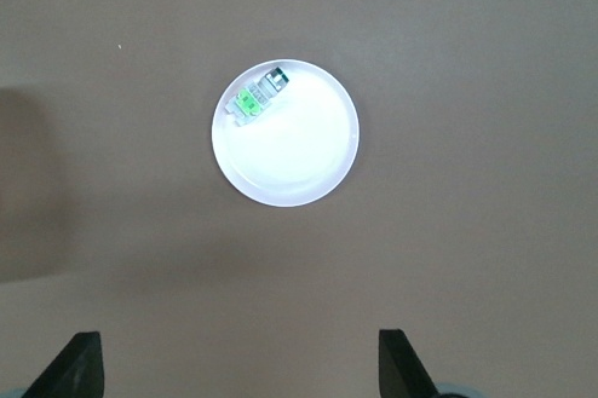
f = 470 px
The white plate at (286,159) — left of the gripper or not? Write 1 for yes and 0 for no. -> 0
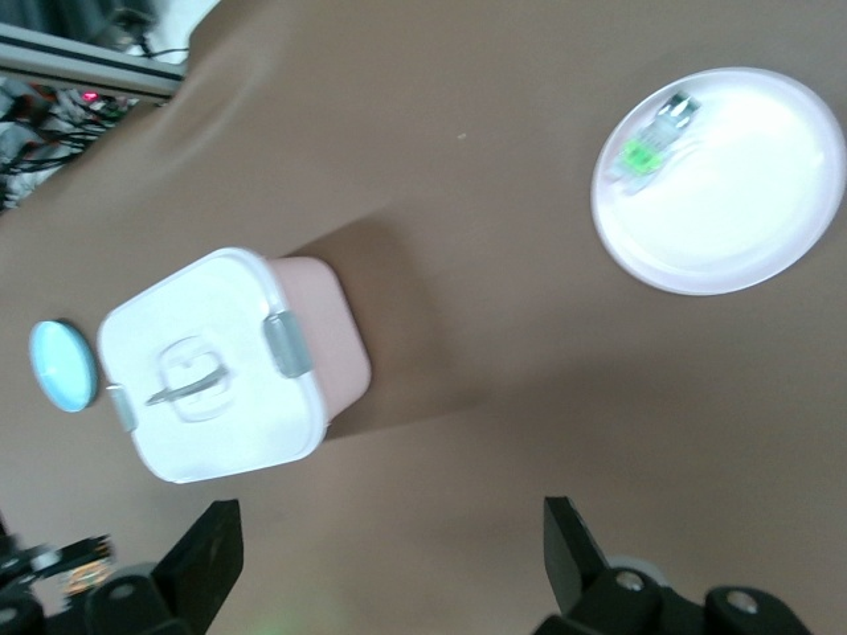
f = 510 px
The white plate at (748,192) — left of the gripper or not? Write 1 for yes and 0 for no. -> 0
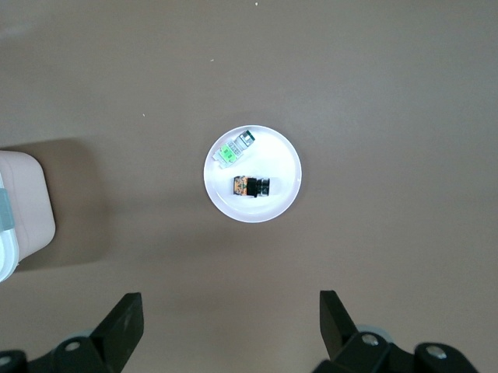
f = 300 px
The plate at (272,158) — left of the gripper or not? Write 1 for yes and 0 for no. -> 0
